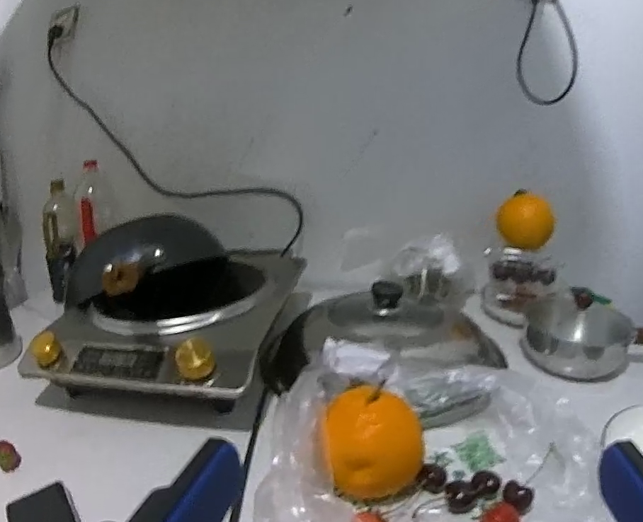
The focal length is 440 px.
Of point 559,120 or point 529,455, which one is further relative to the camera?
point 559,120

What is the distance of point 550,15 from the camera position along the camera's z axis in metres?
0.65

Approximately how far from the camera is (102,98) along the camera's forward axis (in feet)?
2.70

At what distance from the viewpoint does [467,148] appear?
0.74 metres

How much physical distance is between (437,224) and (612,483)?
737mm

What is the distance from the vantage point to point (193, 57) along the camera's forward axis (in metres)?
0.78

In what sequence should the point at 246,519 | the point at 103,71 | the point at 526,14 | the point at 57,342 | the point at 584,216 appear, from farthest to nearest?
the point at 103,71
the point at 584,216
the point at 526,14
the point at 57,342
the point at 246,519

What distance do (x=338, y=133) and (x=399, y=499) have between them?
24.78 inches

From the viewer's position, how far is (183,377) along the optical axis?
42.1 centimetres

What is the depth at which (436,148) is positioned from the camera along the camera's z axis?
0.76m

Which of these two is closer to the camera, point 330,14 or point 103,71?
point 330,14

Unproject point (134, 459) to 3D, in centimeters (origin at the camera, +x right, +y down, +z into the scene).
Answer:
(-20.5, 19.3, 39.0)

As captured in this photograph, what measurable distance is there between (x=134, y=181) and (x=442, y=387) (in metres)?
0.75

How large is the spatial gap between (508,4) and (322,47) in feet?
1.16

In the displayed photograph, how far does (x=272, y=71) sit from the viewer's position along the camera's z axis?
30.12 inches

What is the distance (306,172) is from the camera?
80.6 centimetres

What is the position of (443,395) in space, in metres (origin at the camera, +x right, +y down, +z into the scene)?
(0.119, 0.133, 0.402)

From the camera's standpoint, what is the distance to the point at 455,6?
0.68 m

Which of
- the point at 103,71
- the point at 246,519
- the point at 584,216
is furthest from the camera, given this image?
the point at 103,71

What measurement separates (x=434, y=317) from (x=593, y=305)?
24.1 centimetres

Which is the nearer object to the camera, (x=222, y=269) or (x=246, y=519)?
(x=246, y=519)

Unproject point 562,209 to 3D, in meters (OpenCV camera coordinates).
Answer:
(0.455, -0.113, 0.740)

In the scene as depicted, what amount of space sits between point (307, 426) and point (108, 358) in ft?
0.91
